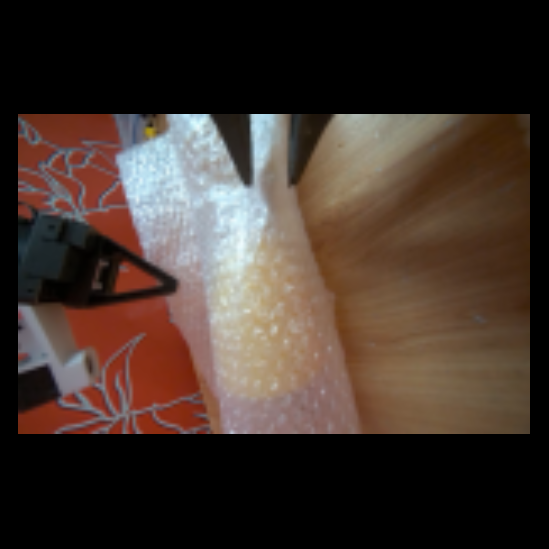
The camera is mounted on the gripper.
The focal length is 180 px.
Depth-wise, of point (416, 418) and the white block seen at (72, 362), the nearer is point (416, 418).
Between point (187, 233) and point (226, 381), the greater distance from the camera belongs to point (187, 233).
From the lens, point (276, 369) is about 11.0 centimeters away.
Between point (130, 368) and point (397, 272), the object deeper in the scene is point (130, 368).
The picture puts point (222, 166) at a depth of 11.8 centimeters.
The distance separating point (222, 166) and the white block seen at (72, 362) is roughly 21.6 centimeters.
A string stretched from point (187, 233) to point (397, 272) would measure 21.1 centimeters.
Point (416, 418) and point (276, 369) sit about 10.0 centimeters from each other.
